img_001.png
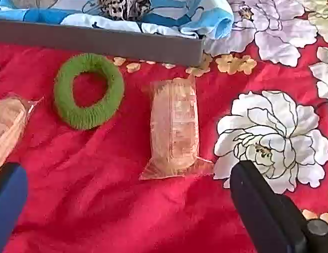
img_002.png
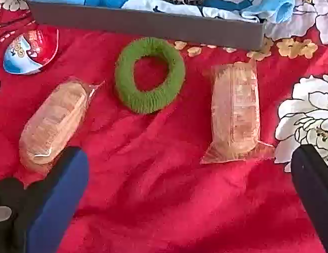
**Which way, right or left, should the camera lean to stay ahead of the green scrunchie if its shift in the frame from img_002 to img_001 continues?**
left

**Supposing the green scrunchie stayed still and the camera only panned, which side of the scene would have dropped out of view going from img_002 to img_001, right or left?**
left

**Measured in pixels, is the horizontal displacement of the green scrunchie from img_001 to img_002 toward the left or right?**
right

